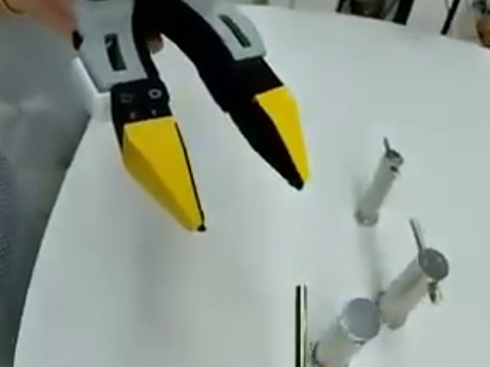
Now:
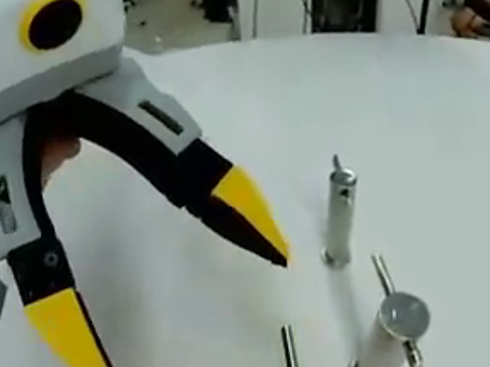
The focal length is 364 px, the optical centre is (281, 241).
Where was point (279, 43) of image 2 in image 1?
[324, 18]
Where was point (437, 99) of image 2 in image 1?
[460, 103]
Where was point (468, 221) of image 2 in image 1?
[471, 211]
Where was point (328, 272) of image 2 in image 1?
[357, 226]
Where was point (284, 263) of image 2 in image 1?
moved
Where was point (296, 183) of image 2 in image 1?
[336, 150]
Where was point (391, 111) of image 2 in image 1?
[420, 105]
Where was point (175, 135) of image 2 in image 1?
moved
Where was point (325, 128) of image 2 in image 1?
[363, 108]
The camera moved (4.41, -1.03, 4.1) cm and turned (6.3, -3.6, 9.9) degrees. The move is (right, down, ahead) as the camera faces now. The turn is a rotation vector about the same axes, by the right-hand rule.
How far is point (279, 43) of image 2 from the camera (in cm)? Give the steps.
Same point in image 1: (324, 18)
Lens distortion: too large to triangulate
Depth by eye ≈ 47.3 cm
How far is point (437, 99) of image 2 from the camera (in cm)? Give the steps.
Same point in image 1: (460, 103)
Lens distortion: too large to triangulate
Depth by eye ≈ 35.3 cm
